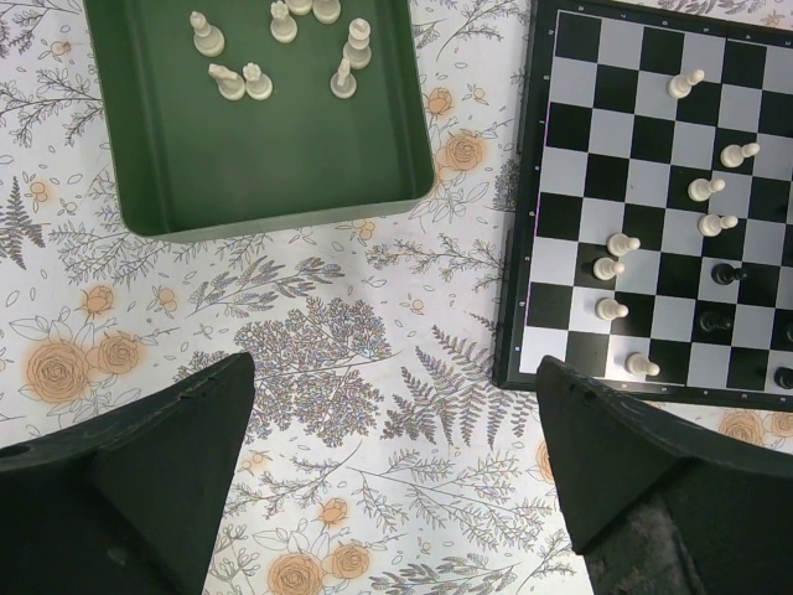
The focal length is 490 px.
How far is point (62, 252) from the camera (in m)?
0.33
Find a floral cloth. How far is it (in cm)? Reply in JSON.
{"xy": [394, 476], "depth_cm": 35.2}
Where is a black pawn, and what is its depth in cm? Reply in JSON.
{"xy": [725, 273], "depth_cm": 35.0}
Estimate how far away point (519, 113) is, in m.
0.35
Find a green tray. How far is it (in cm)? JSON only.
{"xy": [211, 166], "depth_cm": 33.0}
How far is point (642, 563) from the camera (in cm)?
8.4
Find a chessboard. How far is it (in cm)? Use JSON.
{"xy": [615, 149], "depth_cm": 34.2}
